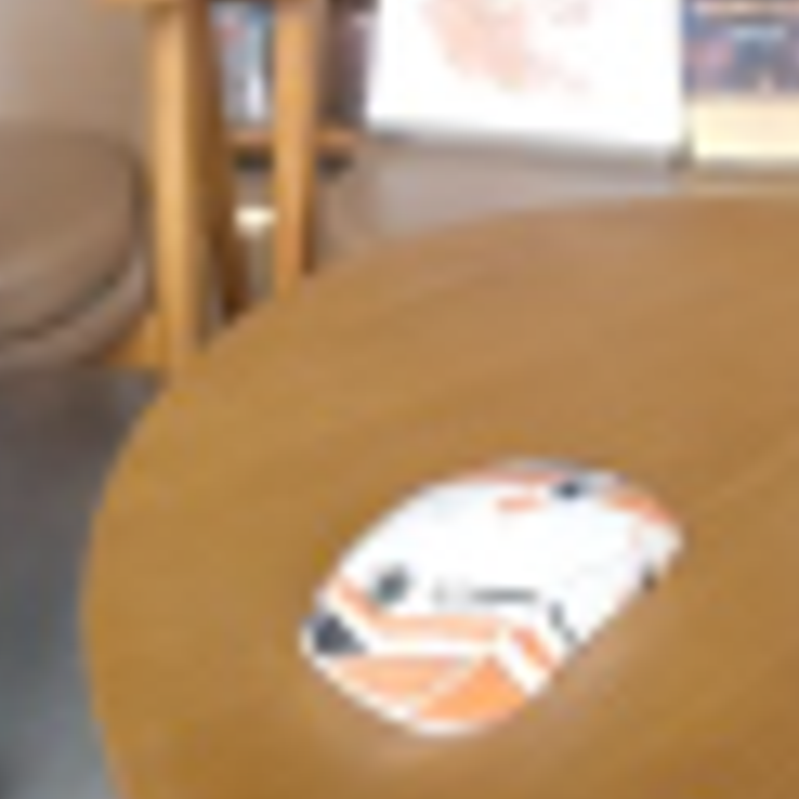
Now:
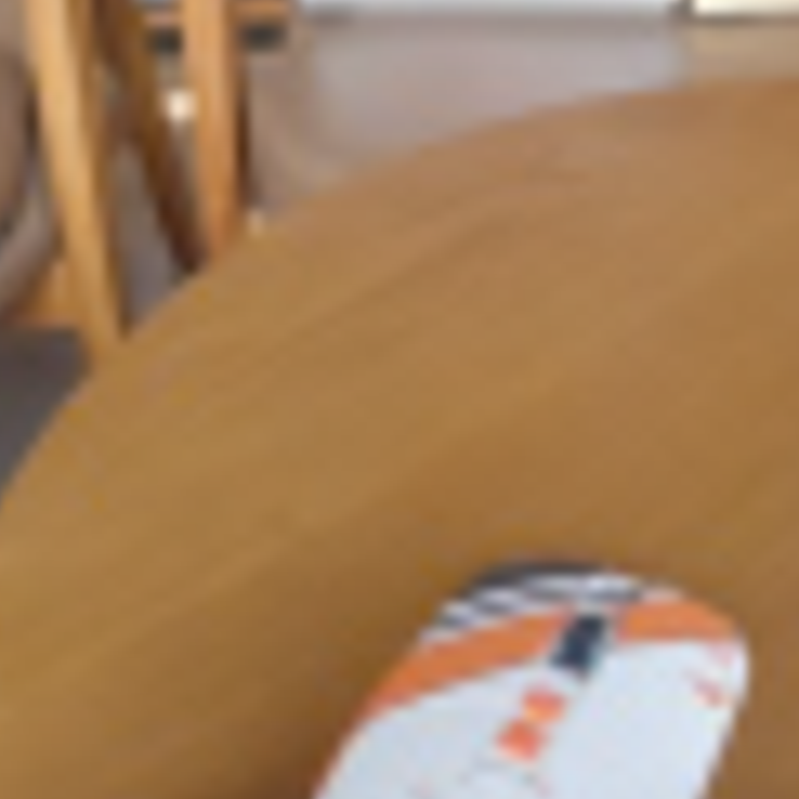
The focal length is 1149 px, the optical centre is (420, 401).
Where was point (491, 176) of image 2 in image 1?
[500, 245]
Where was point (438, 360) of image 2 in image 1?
[451, 343]
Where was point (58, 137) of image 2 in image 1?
[166, 213]
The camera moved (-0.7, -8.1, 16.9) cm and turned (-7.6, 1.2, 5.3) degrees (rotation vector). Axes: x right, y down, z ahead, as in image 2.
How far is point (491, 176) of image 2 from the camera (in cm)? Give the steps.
In image 1: (500, 245)
Lens distortion: small
Corrected for the turn = (500, 245) rotated by (7.6, -1.2, -5.3) degrees = (455, 81)
Parallax in y = 81 - 176 = -95 px
Pixels from centre = 81 - 401 = -320 px
Depth = (focal length * move down - pixels from centre * move ahead) / parallax = (1149 * (-8.1) - (-320) * 16.9) / (-95) = (-9306.9 - (-5408)) / (-95) = -3898.9 / (-95) = 41.0 cm
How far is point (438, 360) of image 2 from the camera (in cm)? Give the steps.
In image 1: (451, 343)
Lens distortion: small
Corrected for the turn = (451, 343) rotated by (7.6, -1.2, -5.3) degrees = (415, 187)
Parallax in y = 187 - 360 = -173 px
Pixels from centre = 187 - 401 = -214 px
Depth = (focal length * move down - pixels from centre * move ahead) / parallax = (1149 * (-8.1) - (-214) * 16.9) / (-173) = (-9306.9 - (-3616.6)) / (-173) = -5690.3 / (-173) = 32.9 cm
